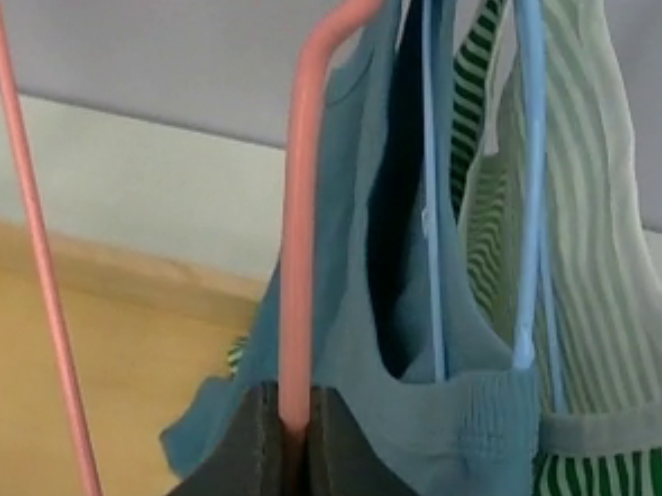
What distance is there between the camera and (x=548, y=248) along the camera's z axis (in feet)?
1.012

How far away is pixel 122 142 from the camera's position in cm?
75.4

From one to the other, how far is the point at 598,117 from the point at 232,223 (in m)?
0.443

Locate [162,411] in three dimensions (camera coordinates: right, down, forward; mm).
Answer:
(-120, 117, 619)

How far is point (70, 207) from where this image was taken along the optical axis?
2.335ft

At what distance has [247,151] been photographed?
765 millimetres

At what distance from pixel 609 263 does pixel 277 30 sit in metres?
0.440

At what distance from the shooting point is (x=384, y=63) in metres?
0.376

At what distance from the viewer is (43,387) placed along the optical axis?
2.030ft

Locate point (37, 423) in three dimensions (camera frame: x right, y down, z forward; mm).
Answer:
(-206, 123, 603)

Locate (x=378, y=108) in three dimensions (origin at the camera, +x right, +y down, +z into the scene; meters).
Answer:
(0.020, -0.060, 0.385)

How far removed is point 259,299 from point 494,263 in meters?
0.306

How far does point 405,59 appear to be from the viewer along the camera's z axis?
1.220ft

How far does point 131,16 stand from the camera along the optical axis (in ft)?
2.215

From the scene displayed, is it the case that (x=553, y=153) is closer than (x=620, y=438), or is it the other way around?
(x=620, y=438)

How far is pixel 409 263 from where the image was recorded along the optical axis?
35.3 centimetres

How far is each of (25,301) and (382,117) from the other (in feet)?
1.256

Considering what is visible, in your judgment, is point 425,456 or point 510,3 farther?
point 510,3

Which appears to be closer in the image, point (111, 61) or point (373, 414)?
point (373, 414)

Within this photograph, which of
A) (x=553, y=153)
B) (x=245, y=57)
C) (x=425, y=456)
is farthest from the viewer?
(x=245, y=57)

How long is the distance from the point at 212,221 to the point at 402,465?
0.502 m

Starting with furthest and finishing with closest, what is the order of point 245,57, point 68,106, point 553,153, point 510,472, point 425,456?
point 68,106 > point 245,57 > point 553,153 > point 425,456 > point 510,472

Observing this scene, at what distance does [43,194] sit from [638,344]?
1.889ft
